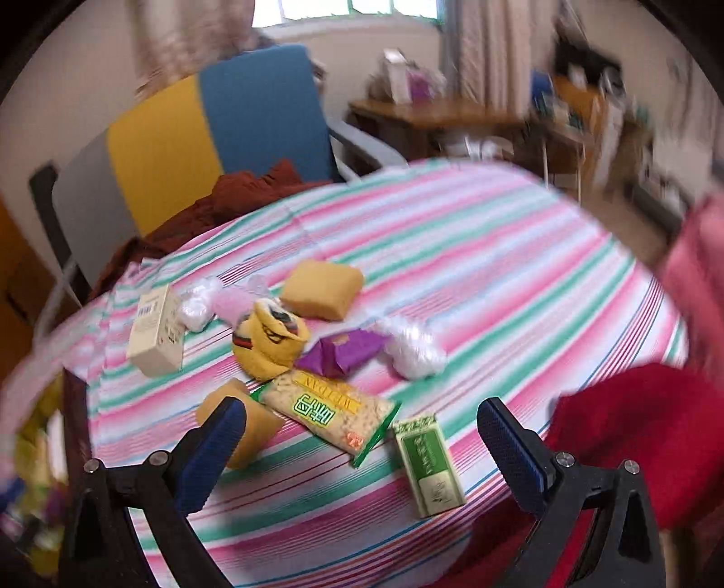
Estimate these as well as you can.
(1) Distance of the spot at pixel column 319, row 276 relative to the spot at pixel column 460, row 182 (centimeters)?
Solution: 32.0
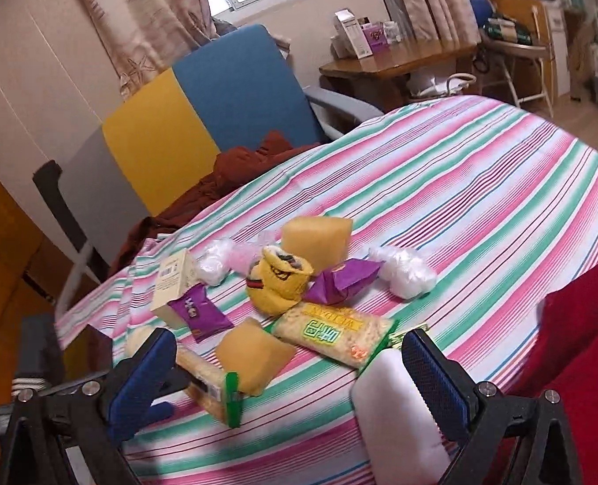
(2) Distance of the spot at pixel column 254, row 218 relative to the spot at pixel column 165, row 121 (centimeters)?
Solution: 71.0
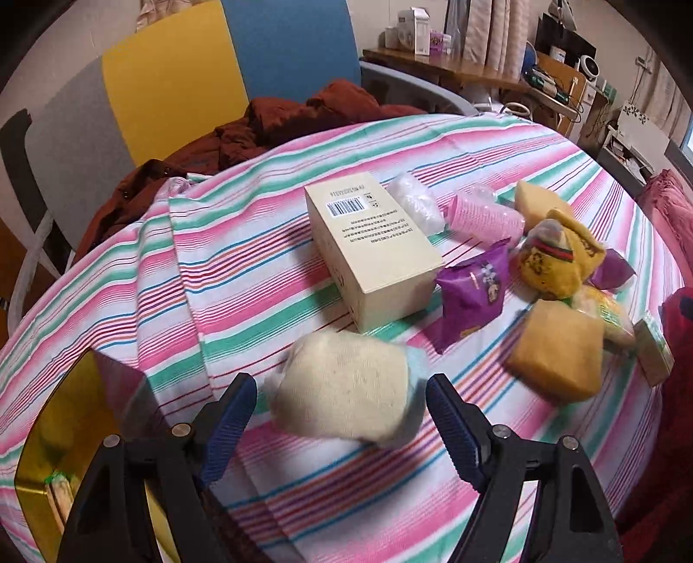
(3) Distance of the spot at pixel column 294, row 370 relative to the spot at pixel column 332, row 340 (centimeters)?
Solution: 2.4
